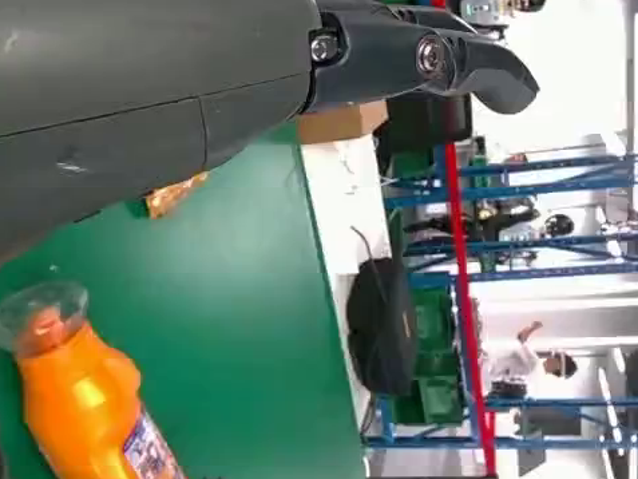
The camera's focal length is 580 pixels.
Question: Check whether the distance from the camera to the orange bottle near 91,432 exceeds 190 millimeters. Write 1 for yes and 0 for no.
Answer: 1

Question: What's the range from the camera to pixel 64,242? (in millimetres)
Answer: 480

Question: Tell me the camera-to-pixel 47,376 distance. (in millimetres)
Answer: 396

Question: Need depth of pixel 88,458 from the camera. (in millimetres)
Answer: 403

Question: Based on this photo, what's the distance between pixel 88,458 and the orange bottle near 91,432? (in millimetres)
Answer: 17

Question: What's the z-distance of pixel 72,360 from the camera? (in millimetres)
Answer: 402

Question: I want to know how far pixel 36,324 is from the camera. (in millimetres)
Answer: 393

